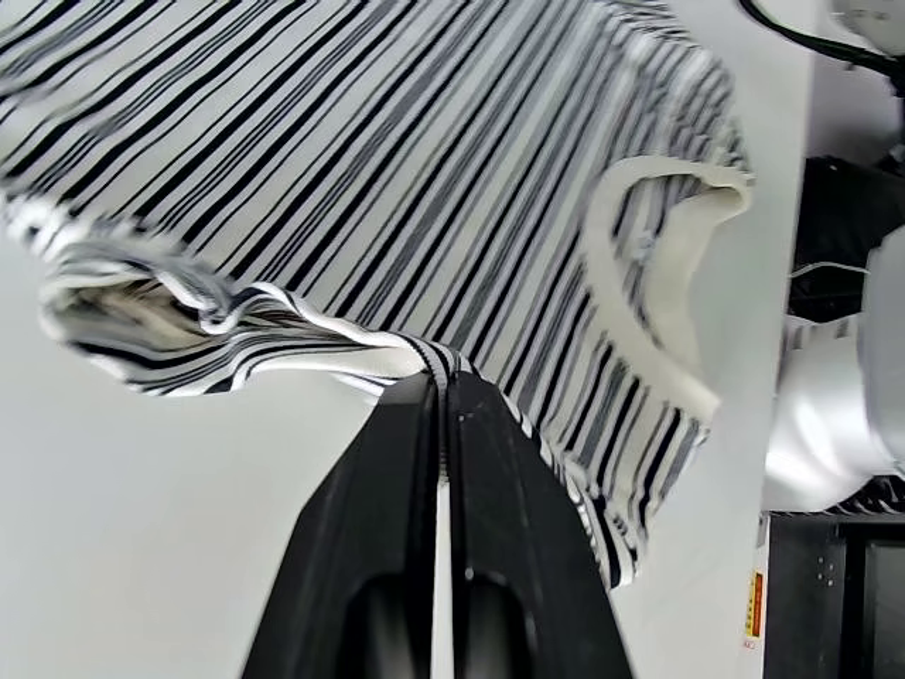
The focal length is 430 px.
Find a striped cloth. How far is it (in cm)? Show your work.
Location: (372, 194)
Opposite edges: (43, 292), (683, 292)
Apparent size = 683 - 43 = 640 px
Real size ≈ 25.5 cm
Depth = focal length × real size / apparent size = 430 × 25.5 / 640 = 17.1 cm
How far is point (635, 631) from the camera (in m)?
0.169
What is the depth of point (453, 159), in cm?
20.3
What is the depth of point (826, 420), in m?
0.234
